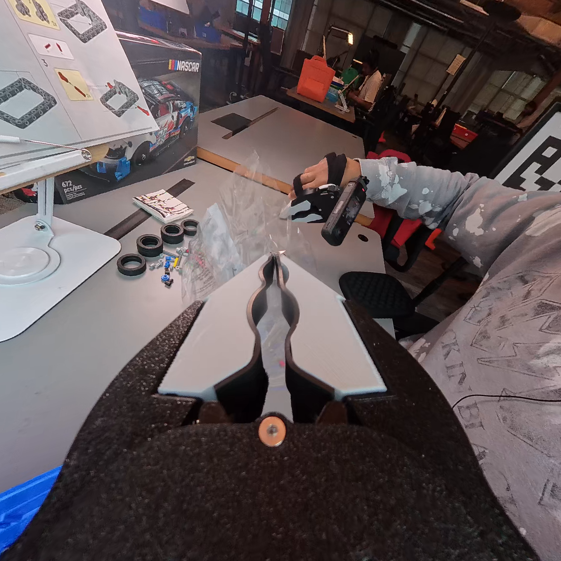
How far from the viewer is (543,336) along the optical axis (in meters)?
0.272

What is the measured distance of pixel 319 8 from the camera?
15.487 feet

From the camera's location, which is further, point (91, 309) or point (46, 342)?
point (91, 309)

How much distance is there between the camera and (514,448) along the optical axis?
0.836 feet

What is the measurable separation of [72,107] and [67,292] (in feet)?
0.813

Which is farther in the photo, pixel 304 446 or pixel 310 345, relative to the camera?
pixel 310 345

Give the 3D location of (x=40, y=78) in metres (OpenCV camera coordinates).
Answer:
(-0.272, -0.230, 0.268)

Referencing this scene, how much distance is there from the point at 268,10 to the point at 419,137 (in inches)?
138.00

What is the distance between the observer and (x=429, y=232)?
1072 millimetres

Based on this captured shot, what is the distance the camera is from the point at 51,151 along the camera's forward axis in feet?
0.928

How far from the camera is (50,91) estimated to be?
277mm

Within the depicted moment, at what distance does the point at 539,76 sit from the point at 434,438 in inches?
311.39

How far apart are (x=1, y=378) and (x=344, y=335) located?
393mm

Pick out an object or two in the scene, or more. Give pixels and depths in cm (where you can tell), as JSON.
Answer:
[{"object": "instruction booklet", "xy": [60, 76], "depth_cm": 28.7}, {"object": "grey table", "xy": [76, 349], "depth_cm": 30.5}, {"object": "sticker sheet", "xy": [164, 206], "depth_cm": 53.4}, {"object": "clear plastic bag", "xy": [246, 206]}, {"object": "car set box", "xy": [170, 91], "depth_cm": 52.8}]

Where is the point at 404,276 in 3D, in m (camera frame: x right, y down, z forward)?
(1.045, -0.031, 1.988)

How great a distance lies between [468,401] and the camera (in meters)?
0.316

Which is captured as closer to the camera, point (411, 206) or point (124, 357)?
point (124, 357)

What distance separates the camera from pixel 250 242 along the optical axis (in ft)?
0.537
